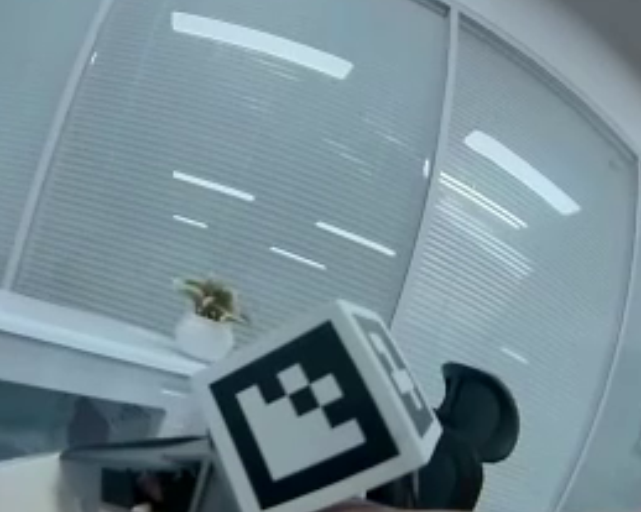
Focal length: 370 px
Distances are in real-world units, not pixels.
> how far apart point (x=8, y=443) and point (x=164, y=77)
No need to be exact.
107 cm
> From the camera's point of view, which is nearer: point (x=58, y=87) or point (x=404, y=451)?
point (x=404, y=451)
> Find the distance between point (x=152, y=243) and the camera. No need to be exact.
96 cm
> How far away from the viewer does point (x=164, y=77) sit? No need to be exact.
105 cm
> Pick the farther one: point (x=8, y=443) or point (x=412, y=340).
point (x=412, y=340)
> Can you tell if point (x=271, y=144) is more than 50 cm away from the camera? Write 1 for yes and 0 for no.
1
